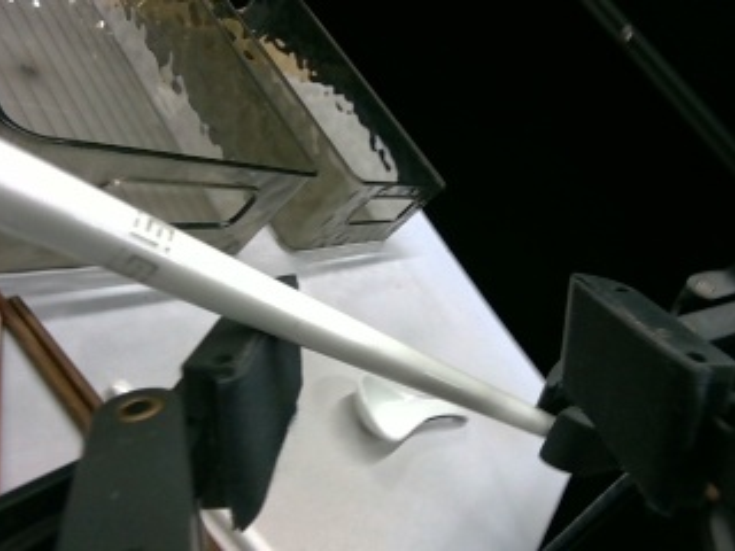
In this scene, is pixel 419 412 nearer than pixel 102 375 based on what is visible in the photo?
No

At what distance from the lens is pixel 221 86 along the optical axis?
0.309 metres

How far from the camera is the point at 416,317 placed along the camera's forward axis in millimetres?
425

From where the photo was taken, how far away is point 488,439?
38.8cm

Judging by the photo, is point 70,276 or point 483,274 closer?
point 70,276

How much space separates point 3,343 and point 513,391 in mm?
400

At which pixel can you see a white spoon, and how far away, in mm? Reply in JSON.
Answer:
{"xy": [403, 414], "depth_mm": 316}

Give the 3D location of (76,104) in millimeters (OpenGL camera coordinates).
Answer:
(-164, 97, -290)

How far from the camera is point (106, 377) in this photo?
209 millimetres

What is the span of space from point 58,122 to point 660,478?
0.309m

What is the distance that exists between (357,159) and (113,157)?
319 mm

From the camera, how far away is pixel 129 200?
0.677 feet

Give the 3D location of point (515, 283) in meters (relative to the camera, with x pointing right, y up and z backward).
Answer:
(0.353, -0.019, -1.166)

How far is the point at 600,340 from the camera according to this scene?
82 mm

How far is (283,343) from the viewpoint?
8.8cm

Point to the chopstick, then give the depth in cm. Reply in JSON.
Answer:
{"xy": [253, 295], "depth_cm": 7.6}

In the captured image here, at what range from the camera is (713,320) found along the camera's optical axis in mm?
137

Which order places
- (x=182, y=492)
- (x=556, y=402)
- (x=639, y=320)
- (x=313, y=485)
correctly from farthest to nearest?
(x=313, y=485)
(x=556, y=402)
(x=639, y=320)
(x=182, y=492)
